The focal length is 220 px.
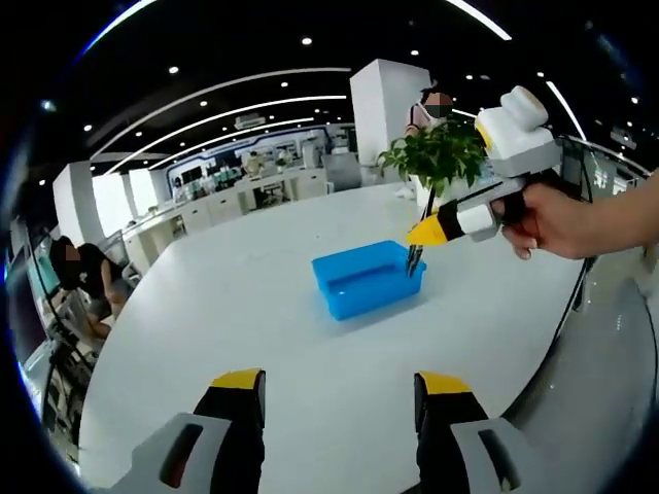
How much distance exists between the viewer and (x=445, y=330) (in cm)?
28.1

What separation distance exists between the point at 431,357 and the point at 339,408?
0.133 m

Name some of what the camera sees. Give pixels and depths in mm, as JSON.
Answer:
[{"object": "potted plant", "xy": [438, 155], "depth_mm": 566}]

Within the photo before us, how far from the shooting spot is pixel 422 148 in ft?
2.023

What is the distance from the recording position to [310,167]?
118.93 inches

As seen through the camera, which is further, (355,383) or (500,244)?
(500,244)

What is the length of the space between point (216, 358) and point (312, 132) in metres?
5.380

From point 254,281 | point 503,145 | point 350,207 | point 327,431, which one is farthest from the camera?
point 350,207

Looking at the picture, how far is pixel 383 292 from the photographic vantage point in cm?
33.4

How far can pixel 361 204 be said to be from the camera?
0.871 meters

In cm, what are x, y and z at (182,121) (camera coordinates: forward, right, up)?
(268.5, -310.3, 284.7)

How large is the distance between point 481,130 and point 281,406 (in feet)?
1.188

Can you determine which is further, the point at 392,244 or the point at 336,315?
the point at 392,244

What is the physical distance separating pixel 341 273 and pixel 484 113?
354 mm

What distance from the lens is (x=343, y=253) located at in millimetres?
409

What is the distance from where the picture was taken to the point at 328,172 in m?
2.397

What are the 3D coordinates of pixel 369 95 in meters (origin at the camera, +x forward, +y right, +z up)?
(2.543, 0.426, 2.624)

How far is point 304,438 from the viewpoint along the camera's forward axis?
177 millimetres
